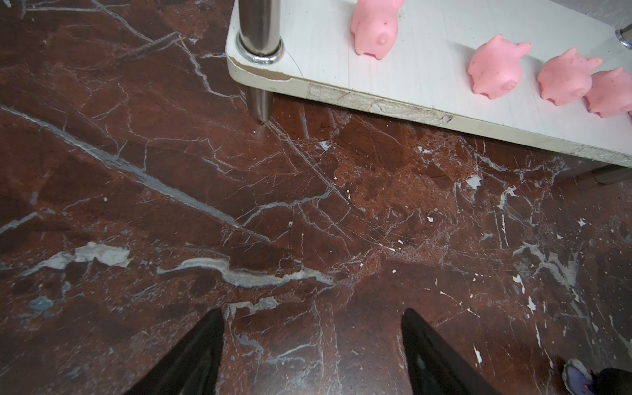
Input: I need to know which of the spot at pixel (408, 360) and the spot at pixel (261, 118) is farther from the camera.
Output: the spot at pixel (261, 118)
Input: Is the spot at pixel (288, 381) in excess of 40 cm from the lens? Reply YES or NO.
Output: NO
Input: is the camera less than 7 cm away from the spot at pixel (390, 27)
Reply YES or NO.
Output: NO
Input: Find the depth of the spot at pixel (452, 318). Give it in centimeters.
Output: approximately 19.4 cm
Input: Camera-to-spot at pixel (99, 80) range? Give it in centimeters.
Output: approximately 18.0 cm
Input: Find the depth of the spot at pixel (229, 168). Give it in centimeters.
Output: approximately 18.5 cm
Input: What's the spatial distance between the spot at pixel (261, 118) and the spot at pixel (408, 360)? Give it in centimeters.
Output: approximately 19.0 cm
